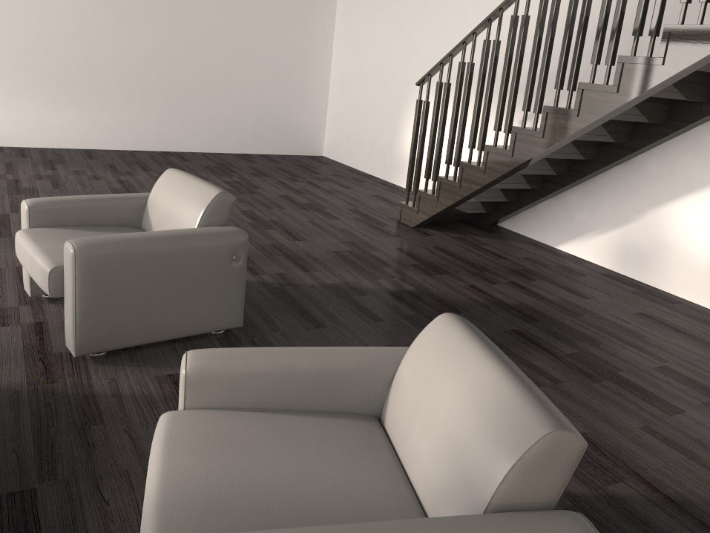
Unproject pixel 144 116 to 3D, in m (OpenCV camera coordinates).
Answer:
(-2.72, -1.93, 8.41)

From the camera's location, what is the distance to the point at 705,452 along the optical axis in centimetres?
272

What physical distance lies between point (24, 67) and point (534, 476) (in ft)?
26.4

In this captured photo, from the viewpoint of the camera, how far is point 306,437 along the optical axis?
1781 millimetres

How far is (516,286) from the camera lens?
4.60 m

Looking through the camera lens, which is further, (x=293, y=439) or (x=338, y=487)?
(x=293, y=439)

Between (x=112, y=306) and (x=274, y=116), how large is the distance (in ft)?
22.1

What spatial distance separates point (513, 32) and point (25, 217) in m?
3.45

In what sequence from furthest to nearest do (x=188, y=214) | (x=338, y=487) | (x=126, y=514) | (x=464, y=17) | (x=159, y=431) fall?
(x=464, y=17), (x=188, y=214), (x=126, y=514), (x=159, y=431), (x=338, y=487)

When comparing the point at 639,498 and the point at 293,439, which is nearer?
the point at 293,439

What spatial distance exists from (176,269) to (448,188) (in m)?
2.99

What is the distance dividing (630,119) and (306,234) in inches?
101

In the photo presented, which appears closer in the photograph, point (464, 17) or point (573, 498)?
point (573, 498)

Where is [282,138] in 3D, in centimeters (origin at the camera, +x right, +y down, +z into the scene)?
(-104, -184, 938)

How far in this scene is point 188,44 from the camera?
838 centimetres

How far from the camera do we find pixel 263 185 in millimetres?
7142

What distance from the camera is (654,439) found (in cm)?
278

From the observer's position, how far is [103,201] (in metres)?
3.54

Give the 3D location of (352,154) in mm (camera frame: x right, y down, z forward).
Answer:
(-30, -1533, 8964)

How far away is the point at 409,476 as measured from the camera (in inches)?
67.2

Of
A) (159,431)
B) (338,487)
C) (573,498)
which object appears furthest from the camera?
(573,498)

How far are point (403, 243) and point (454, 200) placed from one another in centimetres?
55

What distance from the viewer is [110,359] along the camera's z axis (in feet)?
9.71
